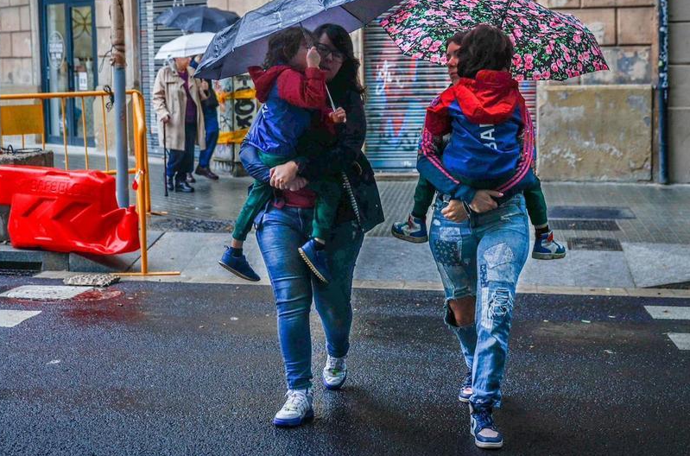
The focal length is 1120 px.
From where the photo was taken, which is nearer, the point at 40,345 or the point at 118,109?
the point at 40,345

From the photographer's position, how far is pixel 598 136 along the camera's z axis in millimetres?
13413

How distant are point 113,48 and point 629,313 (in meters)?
5.48

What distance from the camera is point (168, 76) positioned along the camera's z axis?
13508 mm

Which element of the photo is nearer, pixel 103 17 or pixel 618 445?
pixel 618 445

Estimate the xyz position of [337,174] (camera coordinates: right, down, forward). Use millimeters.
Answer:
(-35, -243, 5057)

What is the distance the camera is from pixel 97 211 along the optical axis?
29.7 ft

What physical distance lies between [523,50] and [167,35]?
1242 centimetres

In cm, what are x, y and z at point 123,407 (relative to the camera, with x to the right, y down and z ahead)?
(-104, 84, 535)

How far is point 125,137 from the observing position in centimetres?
1072

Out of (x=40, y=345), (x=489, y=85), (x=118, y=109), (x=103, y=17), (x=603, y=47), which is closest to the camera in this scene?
(x=489, y=85)

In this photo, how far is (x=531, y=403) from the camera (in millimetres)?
5414

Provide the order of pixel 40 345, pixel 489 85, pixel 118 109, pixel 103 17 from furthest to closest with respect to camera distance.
1. pixel 103 17
2. pixel 118 109
3. pixel 40 345
4. pixel 489 85

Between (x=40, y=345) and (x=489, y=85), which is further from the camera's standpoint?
(x=40, y=345)

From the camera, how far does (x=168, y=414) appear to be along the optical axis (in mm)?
5234

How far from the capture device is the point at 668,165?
43.6 ft

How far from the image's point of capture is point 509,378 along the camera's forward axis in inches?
231

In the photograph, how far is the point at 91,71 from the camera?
18853 mm

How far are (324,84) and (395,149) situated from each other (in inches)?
381

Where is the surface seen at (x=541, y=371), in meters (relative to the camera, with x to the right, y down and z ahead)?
(1.05, 0.77, 6.00)

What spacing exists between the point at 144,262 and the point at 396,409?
4.05 meters

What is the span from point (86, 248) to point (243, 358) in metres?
3.14

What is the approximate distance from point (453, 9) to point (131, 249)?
4.75 m
